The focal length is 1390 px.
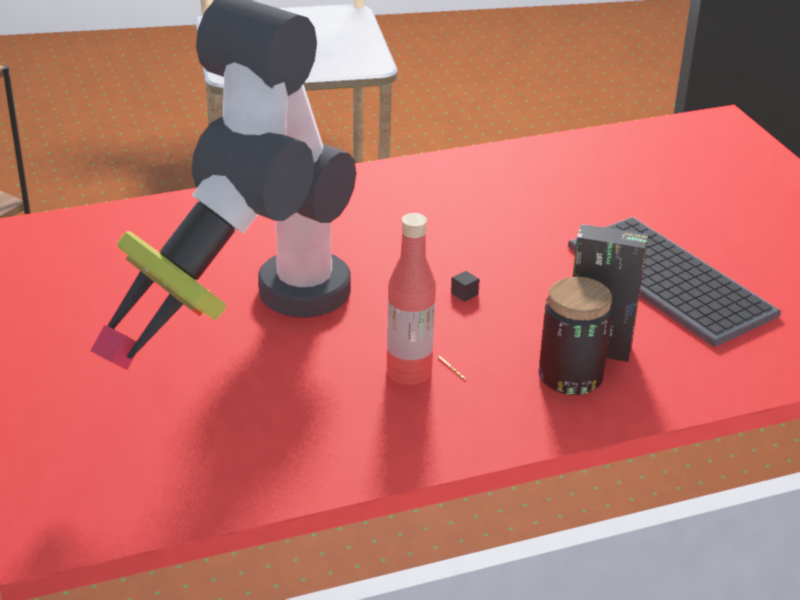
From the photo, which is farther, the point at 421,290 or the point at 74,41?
the point at 74,41

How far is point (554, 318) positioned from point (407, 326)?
0.18 m

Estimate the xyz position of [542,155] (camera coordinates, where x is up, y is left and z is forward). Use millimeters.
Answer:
(240, -237, 2300)

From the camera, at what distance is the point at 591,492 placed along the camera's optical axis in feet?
8.87

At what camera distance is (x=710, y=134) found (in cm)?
237.5

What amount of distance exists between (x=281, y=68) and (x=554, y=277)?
0.57m

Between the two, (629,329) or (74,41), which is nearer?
(629,329)

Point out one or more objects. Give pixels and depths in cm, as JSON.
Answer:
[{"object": "jar", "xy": [575, 335], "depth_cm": 171.7}, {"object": "bottle", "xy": [411, 307], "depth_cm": 171.8}]

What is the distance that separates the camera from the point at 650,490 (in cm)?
271.2

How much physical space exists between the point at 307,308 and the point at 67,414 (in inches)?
14.08

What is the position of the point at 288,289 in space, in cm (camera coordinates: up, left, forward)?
(1.4, 15.3, 189.7)

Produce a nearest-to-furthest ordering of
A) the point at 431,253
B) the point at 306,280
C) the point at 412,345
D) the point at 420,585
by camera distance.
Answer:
1. the point at 420,585
2. the point at 412,345
3. the point at 306,280
4. the point at 431,253

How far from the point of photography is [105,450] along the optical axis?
1.67 meters

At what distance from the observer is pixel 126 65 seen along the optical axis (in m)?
4.23

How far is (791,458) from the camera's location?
2801mm

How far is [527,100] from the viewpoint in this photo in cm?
409.7

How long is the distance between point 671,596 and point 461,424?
431 mm

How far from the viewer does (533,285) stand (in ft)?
6.50
